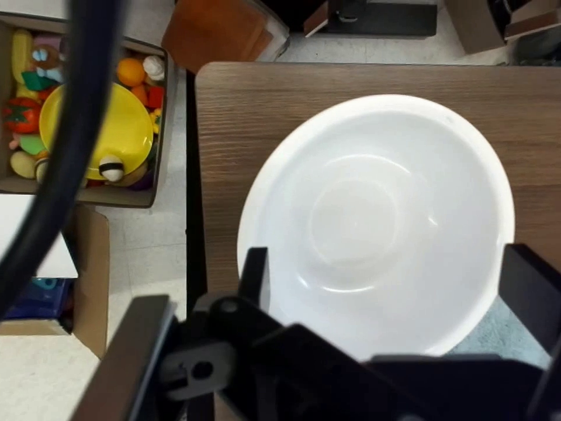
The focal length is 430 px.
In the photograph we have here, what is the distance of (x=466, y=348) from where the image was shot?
0.381 metres

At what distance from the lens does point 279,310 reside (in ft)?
1.038

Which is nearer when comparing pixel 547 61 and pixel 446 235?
pixel 446 235

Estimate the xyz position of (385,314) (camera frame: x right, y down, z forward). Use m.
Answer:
(0.089, 0.088, 0.355)

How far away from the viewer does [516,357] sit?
15.48 inches

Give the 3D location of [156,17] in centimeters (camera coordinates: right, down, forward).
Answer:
(-26.0, -40.7, 93.1)

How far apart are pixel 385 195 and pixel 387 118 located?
3.29 inches

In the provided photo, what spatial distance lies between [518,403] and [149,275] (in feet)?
3.414

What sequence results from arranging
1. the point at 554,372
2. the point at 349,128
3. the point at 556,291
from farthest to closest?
the point at 349,128
the point at 556,291
the point at 554,372

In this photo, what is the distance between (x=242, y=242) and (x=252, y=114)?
0.362 feet

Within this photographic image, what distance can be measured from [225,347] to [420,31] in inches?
42.42

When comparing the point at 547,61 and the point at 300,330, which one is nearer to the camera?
the point at 300,330

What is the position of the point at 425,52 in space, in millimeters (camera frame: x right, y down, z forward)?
(364, -395, 1050)

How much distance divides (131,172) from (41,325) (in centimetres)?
32.4

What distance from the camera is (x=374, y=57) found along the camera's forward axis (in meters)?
1.038

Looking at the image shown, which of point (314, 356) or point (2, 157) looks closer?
point (314, 356)

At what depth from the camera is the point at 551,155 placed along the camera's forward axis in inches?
14.82

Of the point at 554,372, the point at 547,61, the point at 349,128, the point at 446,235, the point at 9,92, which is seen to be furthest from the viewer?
the point at 547,61

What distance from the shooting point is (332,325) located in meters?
0.345

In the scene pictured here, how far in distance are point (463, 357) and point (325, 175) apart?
247 mm

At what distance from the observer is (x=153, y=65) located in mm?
777

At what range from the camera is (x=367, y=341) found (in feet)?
1.130

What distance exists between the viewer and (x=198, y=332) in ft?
0.372
